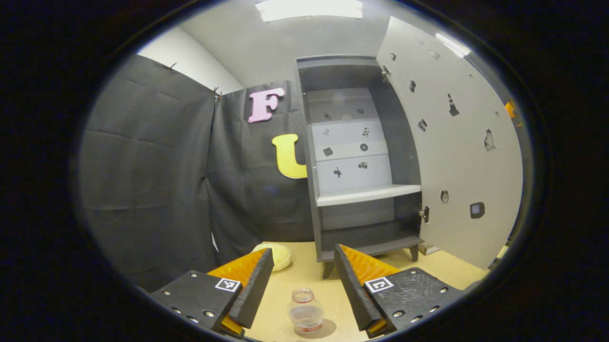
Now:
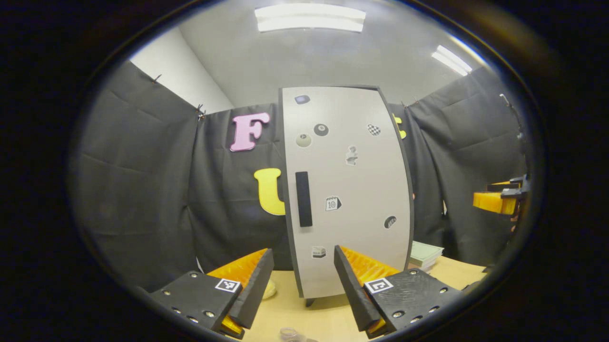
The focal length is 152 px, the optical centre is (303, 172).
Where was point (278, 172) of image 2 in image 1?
[295, 137]
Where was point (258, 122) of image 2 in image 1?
[273, 96]
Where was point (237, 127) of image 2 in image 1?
[253, 102]
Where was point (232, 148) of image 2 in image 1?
[250, 120]
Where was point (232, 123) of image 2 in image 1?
[249, 98]
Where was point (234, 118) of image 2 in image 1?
[250, 95]
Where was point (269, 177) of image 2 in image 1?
[286, 142]
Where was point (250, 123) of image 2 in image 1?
[266, 97]
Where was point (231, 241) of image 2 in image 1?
[248, 209]
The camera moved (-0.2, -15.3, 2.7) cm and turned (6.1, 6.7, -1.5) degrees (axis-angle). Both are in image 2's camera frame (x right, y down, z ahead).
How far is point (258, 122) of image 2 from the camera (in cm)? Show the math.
Same point in image 1: (273, 96)
Lens distortion: too large to triangulate
Estimated depth ~ 105.1 cm
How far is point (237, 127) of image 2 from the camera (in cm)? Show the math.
Same point in image 1: (253, 102)
Lens distortion: too large to triangulate
Estimated depth ~ 102.9 cm
